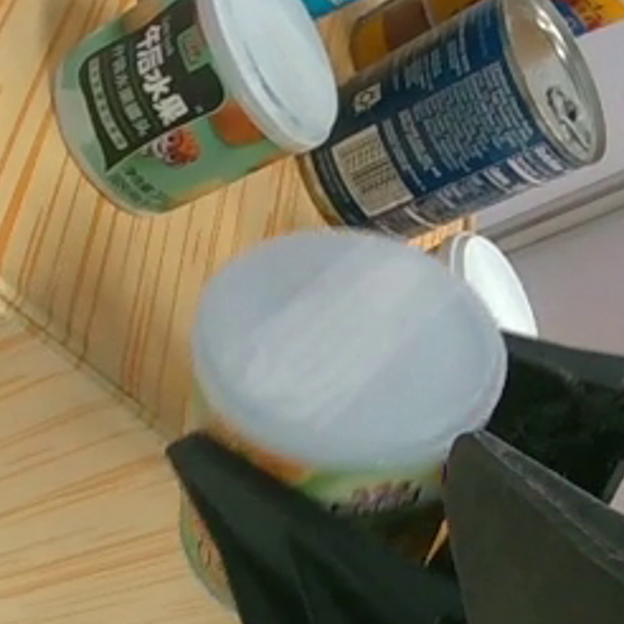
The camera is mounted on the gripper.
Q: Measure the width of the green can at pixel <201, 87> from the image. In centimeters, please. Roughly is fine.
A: Probably around 6 cm.
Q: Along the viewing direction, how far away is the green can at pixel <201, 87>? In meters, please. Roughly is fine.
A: Approximately 0.30 m.
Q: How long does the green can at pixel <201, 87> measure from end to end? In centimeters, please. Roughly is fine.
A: I'd guess 9 cm.
